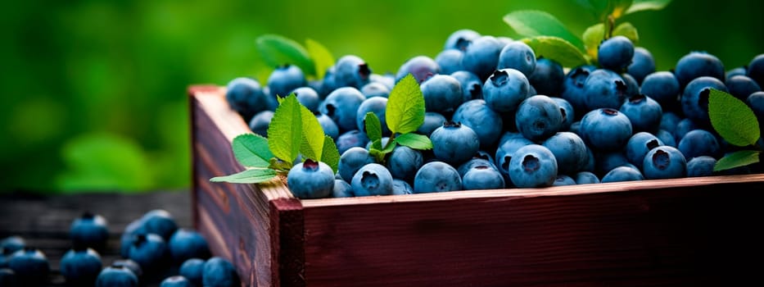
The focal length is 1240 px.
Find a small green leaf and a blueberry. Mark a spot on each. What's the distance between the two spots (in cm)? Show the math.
Small green leaf: pixel (540, 26), depth ≈ 42.3 cm
Blueberry: pixel (480, 120), depth ≈ 37.2 cm
Offset in the image plane ≈ 4.1 cm
Depth offset = 42.3 - 37.2 = 5.1 cm
Distance = √(offset in the image plane² + depth offset²) = √(4.1² + 5.1²) = 6.5 cm
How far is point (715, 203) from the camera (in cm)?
35.4
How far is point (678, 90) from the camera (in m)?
0.41
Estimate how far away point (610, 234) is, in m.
0.35
